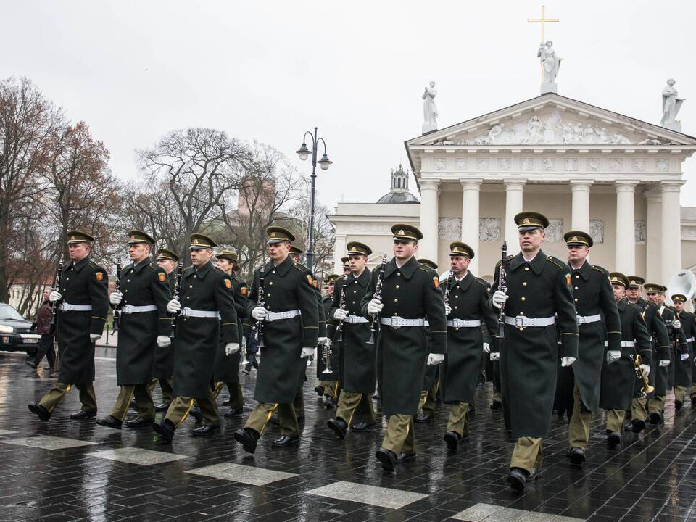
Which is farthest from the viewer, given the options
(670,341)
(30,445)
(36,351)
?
(36,351)

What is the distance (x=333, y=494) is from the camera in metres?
6.08

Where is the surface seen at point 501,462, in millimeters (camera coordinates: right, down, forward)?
(1615, 2119, 7870)

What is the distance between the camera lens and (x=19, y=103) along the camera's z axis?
36.8 meters

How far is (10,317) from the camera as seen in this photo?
23.8 meters

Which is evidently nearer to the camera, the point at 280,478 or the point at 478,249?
the point at 280,478

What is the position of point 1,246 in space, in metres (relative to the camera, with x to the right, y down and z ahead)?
(-16.53, -0.67, 35.87)

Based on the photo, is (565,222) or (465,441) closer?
(465,441)

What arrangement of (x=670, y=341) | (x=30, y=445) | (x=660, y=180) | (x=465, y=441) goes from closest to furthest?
(x=30, y=445) → (x=465, y=441) → (x=670, y=341) → (x=660, y=180)

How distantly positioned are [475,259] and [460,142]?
7.11m

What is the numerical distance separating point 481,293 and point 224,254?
3.42m

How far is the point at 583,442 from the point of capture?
26.1 feet

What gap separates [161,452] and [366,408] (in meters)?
3.07

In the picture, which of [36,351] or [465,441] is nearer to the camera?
[465,441]

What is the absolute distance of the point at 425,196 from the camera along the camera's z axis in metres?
45.1

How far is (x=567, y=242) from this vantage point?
874 centimetres

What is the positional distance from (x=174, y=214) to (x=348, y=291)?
39927 mm

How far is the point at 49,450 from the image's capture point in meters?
7.41

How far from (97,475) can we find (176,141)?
41.0 meters

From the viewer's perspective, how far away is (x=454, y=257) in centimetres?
994

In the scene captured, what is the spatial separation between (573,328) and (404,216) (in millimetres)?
42228

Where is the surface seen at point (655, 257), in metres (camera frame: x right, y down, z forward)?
(18.52, -0.20, 44.87)

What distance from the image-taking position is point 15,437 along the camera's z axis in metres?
8.11
